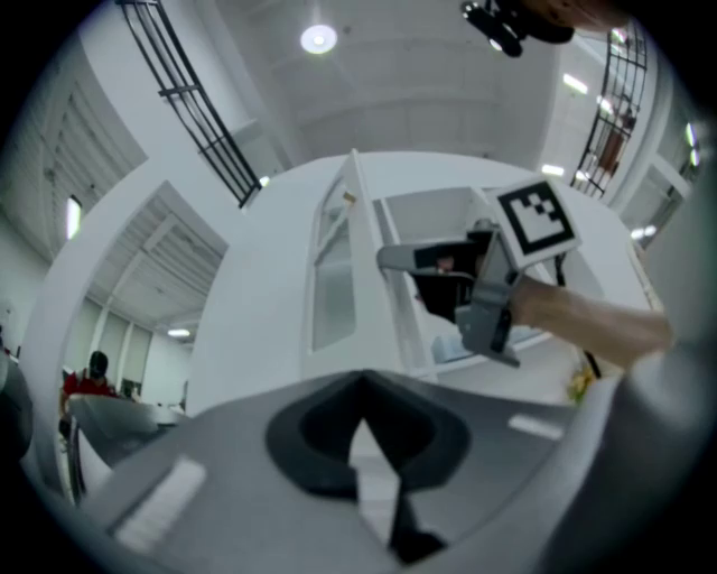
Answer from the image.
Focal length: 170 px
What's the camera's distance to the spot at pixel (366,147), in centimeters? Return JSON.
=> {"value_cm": 370.1}
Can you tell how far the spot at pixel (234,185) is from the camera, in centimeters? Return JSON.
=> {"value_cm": 163.6}
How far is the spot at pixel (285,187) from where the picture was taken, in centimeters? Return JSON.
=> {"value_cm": 158.4}
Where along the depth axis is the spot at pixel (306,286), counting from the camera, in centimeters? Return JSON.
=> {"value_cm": 48.0}
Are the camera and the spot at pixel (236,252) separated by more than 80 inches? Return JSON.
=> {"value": false}
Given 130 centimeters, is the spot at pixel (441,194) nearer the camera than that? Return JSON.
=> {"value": true}
